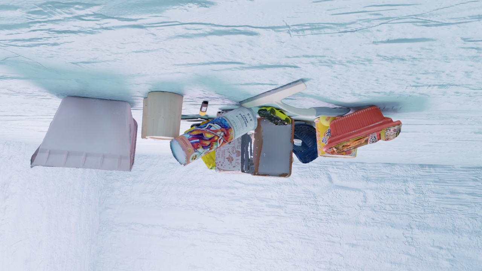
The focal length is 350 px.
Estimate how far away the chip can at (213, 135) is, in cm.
82.7
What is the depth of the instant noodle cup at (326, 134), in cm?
101.1
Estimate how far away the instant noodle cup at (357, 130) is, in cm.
85.5
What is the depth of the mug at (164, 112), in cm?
82.9
